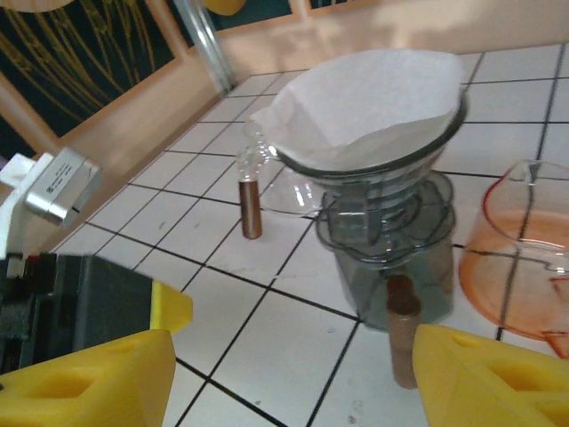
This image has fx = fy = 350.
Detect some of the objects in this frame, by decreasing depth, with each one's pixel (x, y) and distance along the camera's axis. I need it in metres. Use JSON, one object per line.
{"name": "glass coffee dripper", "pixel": [514, 265], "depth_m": 0.284}
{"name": "gray glass coffee server", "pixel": [396, 218], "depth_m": 0.220}
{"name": "white paper coffee filter", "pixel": [365, 108], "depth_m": 0.213}

